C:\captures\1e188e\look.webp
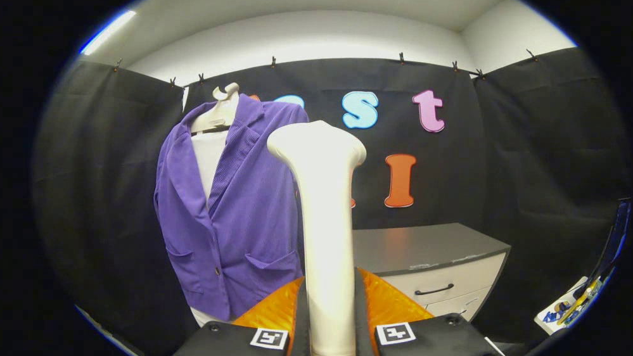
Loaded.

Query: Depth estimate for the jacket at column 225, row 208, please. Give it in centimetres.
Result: 42.5 cm.
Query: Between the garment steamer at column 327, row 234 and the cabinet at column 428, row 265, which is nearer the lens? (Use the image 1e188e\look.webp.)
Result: The garment steamer.
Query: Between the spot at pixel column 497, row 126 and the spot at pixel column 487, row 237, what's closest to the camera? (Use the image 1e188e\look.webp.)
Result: The spot at pixel column 487, row 237.
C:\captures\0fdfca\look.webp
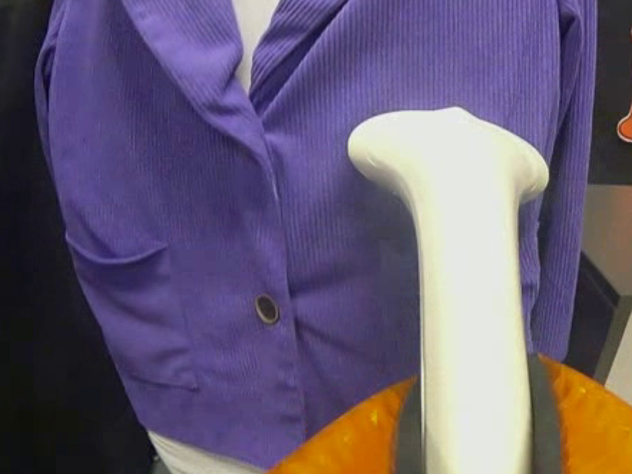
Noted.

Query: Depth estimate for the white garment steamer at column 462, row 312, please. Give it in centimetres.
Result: 11.8 cm.
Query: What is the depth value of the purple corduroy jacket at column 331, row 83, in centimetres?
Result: 28.5 cm.
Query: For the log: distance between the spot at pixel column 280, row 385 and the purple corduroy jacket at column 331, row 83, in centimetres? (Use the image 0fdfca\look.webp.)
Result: 25.5 cm.
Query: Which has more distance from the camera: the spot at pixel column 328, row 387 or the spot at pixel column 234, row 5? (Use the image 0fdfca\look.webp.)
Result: The spot at pixel column 328, row 387.
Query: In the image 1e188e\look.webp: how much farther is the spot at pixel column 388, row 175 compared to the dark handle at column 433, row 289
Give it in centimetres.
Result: 65.2 cm.
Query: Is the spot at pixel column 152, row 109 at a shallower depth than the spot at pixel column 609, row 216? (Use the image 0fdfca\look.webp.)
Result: Yes.
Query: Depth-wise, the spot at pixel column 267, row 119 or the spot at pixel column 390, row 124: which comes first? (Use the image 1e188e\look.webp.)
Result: The spot at pixel column 267, row 119.
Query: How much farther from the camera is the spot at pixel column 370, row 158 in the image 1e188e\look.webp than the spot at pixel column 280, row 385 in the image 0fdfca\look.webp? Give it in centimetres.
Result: 70.3 cm.
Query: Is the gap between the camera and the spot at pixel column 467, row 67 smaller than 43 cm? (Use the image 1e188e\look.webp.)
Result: No.
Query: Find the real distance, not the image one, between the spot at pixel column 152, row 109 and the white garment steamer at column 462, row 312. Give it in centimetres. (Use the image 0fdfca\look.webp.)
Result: 28.5 cm.
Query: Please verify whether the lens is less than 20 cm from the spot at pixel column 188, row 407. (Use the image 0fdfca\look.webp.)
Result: No.
